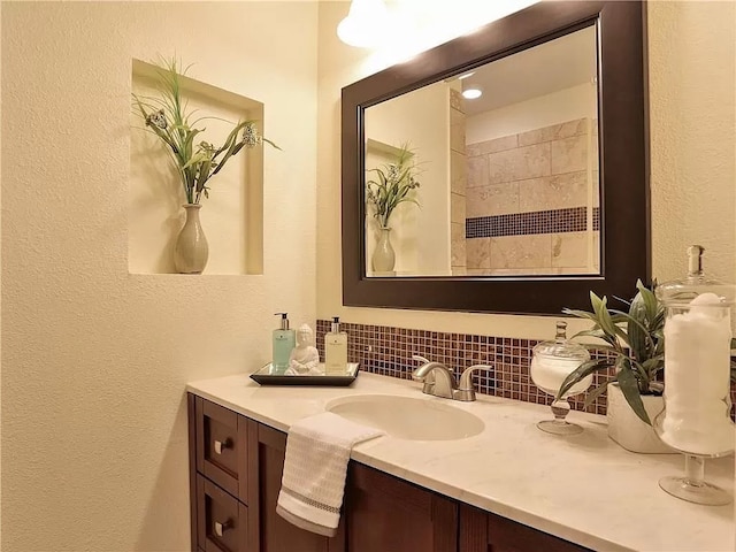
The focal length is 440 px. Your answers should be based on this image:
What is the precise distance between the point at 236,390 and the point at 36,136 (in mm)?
844

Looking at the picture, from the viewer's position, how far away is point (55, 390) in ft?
3.73

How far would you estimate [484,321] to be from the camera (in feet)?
4.15

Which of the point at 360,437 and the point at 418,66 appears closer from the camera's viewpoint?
the point at 360,437

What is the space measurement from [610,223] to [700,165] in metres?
0.20

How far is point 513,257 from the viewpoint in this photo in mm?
1196

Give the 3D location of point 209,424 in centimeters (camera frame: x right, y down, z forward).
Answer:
(-47, 45, 132)

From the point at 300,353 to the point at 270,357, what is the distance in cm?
23

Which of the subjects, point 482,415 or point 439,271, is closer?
point 482,415

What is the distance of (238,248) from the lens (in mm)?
1632

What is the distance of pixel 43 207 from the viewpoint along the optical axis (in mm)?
1118

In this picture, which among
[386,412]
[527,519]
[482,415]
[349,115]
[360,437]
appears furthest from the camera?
[349,115]

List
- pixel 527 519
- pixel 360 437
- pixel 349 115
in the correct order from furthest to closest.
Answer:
pixel 349 115
pixel 360 437
pixel 527 519

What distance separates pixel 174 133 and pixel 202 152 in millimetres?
99

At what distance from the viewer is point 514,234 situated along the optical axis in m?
1.20

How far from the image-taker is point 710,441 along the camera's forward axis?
63 centimetres

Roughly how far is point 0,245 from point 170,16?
846 millimetres

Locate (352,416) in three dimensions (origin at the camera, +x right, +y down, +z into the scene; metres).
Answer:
(-0.04, 0.40, 1.27)

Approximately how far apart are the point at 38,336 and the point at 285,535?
784 millimetres

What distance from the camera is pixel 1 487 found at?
1056mm

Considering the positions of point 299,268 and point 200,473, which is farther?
point 299,268

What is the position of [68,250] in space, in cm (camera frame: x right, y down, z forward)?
(-78, -7, 116)

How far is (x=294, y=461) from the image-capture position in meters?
0.95
